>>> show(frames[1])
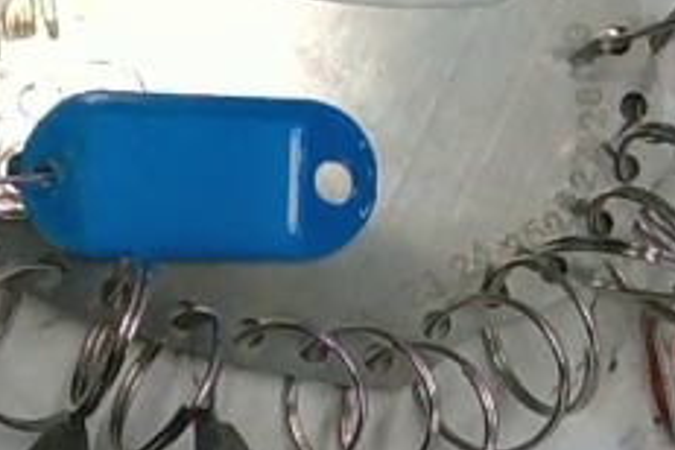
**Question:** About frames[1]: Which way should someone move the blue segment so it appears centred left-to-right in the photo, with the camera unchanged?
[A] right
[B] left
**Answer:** A

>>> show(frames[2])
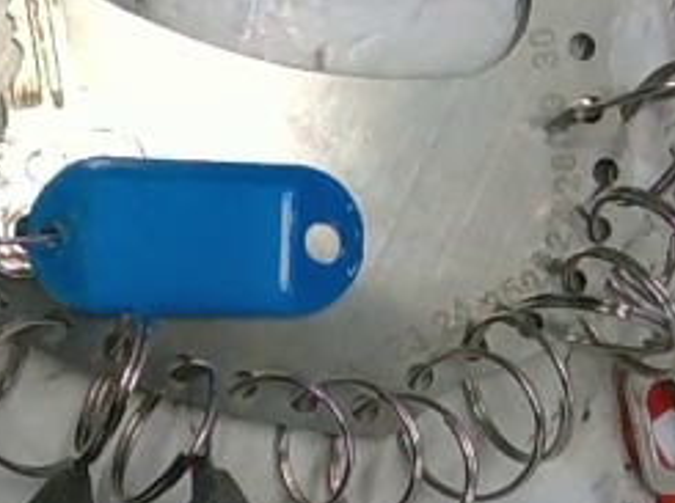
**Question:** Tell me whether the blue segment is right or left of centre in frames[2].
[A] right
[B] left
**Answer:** B

